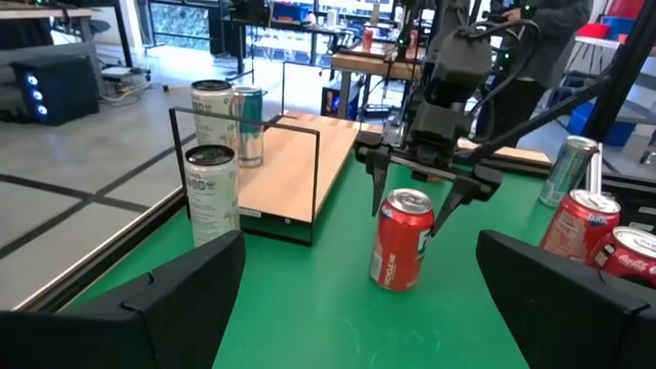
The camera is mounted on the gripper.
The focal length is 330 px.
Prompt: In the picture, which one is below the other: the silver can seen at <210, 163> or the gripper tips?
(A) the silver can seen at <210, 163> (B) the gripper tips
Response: (B)

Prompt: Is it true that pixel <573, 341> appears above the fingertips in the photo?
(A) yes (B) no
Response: (B)

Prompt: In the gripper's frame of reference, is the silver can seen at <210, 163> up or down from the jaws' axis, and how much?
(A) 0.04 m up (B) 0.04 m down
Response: (B)

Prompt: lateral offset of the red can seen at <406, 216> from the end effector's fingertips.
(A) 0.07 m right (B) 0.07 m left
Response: (A)

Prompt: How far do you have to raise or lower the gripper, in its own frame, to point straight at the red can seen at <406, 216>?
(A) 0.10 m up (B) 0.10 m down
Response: (B)

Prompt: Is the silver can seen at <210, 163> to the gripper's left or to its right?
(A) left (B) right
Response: (A)

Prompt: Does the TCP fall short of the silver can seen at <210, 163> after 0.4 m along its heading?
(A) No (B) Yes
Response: (A)

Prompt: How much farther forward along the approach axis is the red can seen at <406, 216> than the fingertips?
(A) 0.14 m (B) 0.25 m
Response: (B)

